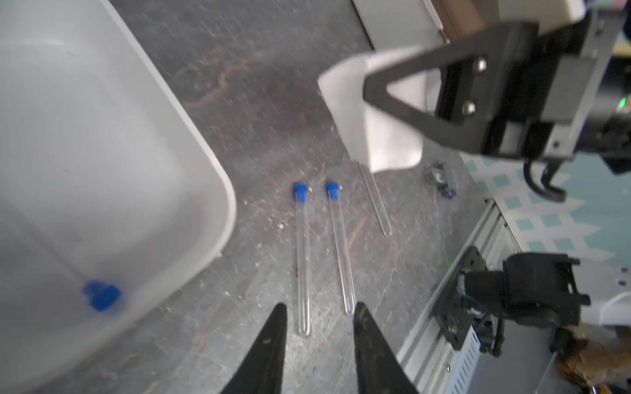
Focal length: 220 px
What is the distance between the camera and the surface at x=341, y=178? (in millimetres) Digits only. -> 331
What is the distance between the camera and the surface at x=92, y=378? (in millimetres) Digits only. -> 153
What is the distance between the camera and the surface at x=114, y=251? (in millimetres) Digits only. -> 177
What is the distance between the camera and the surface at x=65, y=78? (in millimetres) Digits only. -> 191
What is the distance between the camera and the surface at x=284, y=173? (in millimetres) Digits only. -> 282
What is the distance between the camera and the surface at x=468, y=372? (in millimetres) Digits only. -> 345
